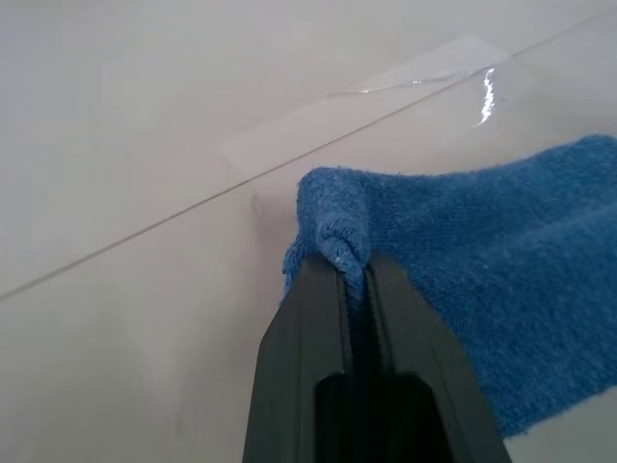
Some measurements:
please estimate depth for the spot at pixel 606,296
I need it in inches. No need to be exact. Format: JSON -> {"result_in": 4}
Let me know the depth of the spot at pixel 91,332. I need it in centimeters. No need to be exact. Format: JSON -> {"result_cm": 11}
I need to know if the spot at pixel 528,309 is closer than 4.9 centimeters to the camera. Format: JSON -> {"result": false}
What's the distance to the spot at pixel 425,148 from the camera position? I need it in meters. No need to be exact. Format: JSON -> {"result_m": 0.16}
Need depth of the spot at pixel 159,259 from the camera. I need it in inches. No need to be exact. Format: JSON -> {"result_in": 5}
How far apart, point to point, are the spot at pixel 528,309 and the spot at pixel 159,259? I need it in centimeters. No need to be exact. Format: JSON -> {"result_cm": 11}
